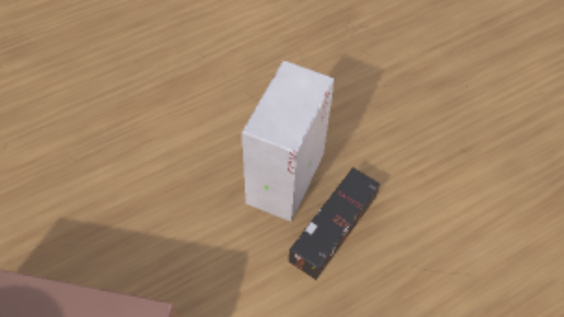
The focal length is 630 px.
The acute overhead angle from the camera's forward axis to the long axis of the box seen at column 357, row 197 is 34 degrees.
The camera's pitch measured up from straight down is 31 degrees.
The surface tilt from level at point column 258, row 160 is 90 degrees.
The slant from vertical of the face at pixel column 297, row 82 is 90 degrees.
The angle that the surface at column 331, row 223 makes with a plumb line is 90 degrees.
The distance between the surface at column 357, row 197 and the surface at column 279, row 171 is 6 cm.
